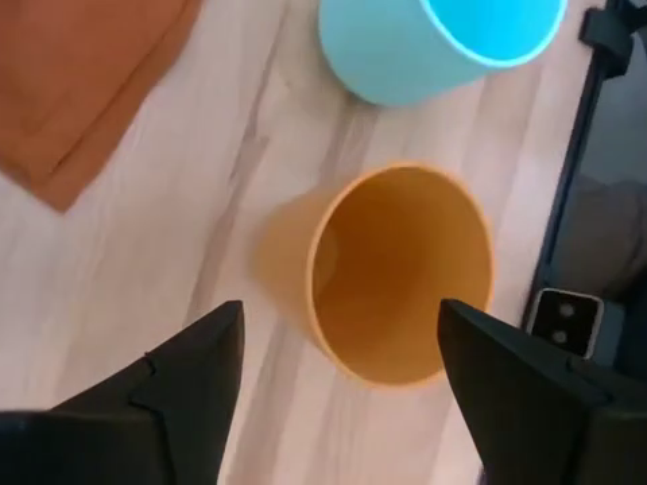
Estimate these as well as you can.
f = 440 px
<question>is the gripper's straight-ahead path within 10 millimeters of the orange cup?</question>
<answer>No</answer>
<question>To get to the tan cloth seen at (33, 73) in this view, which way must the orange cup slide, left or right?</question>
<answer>Left</answer>
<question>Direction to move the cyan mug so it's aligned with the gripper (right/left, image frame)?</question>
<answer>Left</answer>
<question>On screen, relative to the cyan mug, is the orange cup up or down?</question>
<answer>Down</answer>
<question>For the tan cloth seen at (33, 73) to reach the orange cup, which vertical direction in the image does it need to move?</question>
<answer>Down</answer>
